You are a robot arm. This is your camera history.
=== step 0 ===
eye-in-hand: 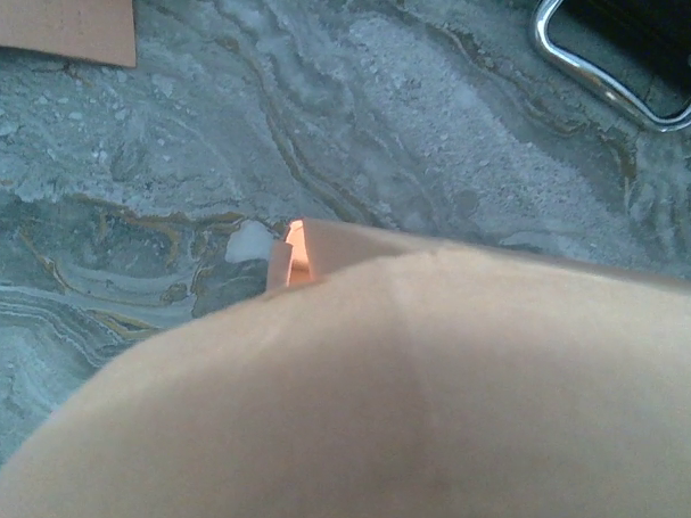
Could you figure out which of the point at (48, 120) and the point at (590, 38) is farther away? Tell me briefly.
The farther one is the point at (590, 38).

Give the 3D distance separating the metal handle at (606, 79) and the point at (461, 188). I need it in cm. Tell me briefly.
Looks like 10.8 centimetres.

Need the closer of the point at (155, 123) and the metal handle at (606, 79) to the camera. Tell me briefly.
It's the point at (155, 123).

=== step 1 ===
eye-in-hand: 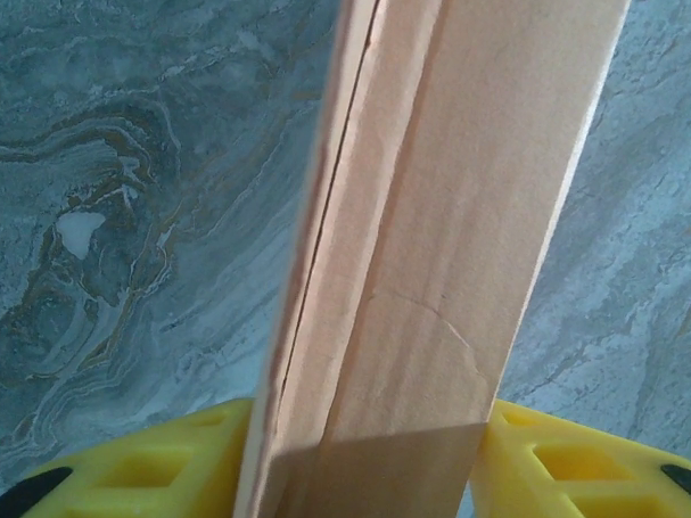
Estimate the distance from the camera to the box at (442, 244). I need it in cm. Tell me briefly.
About 6.7 centimetres from the camera.

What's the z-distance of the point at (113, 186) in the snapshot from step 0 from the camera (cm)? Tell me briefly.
Depth: 16.6 centimetres.

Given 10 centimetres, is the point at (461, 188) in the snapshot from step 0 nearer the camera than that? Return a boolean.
False

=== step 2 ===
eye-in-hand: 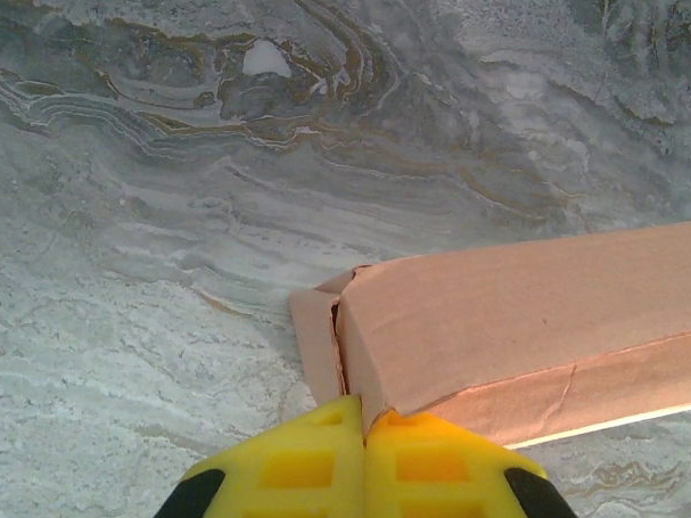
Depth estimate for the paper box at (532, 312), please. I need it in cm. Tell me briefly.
10.1 centimetres, roughly.

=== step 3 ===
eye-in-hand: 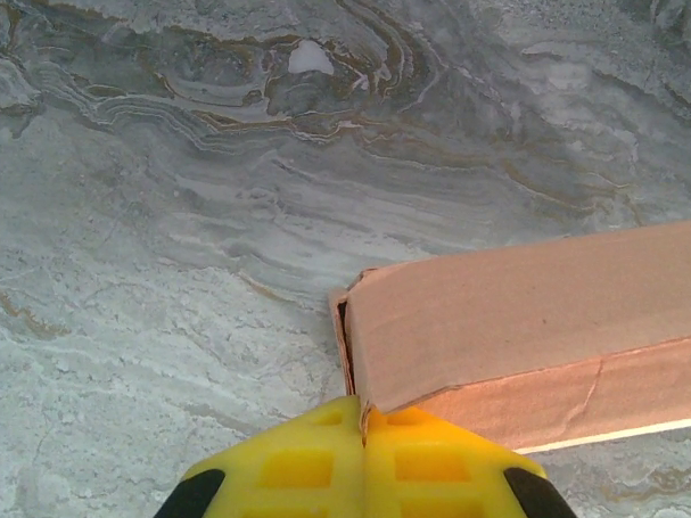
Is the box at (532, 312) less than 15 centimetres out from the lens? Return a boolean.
True

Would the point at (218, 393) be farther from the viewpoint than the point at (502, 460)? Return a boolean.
True

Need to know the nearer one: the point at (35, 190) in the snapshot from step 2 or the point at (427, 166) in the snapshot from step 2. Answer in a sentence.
It looks like the point at (35, 190) in the snapshot from step 2 is nearer.

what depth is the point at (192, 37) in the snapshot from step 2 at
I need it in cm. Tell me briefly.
I'd say 19.9 centimetres.

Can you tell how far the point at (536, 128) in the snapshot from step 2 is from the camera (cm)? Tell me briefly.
The depth is 22.9 centimetres.

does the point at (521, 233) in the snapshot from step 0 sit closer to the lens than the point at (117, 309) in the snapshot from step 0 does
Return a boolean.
False

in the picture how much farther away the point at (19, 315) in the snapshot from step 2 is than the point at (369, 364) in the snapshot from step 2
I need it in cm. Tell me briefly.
Around 8.4 centimetres, I think.

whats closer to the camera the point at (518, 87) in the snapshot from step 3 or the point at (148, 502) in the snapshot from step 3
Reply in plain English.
The point at (148, 502) in the snapshot from step 3, I think.

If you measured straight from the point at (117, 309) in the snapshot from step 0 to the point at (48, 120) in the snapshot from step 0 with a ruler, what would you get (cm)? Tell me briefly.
Around 7.6 centimetres.

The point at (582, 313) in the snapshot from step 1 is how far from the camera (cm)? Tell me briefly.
Estimated at 17.3 centimetres.

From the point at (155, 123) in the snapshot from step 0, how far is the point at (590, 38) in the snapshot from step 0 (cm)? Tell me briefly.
Around 23.9 centimetres, point to point.

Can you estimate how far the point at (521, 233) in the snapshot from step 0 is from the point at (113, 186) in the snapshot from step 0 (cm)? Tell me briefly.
About 17.3 centimetres.

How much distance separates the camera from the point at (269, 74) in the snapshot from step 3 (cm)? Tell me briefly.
Roughly 21.1 centimetres.

